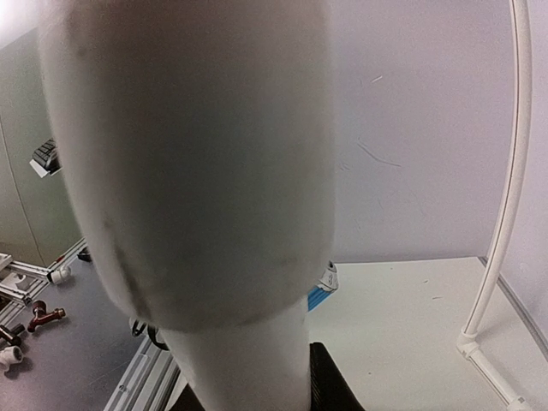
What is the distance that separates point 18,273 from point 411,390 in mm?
1085

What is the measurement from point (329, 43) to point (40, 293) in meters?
0.976

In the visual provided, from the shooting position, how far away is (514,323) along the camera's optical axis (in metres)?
0.445

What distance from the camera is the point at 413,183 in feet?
2.169

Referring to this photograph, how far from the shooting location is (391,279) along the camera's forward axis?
2.152 feet

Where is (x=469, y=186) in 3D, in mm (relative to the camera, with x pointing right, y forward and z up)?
(522, 642, 51)

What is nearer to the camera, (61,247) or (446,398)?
(446,398)

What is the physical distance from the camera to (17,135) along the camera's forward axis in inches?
47.45

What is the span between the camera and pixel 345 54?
0.567m

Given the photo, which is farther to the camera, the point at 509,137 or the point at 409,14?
the point at 509,137

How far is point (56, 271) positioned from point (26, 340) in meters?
0.237

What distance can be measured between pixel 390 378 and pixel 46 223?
183.4 centimetres

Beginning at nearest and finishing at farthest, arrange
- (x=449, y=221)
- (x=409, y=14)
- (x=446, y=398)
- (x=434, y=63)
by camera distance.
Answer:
(x=446, y=398)
(x=409, y=14)
(x=434, y=63)
(x=449, y=221)

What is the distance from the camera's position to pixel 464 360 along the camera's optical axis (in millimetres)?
403

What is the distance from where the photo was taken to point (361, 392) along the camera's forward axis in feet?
1.289

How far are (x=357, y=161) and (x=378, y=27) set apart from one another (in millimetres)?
312

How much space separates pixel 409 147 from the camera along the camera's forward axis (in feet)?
2.061

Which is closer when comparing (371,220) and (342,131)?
(342,131)

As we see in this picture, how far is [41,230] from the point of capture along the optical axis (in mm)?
1436

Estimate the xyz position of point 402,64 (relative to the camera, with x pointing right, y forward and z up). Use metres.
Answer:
(0.298, 0.555, 0.312)

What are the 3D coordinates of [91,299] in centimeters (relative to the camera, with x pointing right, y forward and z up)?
(-44.5, 62.8, -23.5)

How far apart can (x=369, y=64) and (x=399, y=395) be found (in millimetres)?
641

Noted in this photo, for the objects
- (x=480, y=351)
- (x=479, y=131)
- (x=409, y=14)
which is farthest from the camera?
(x=479, y=131)
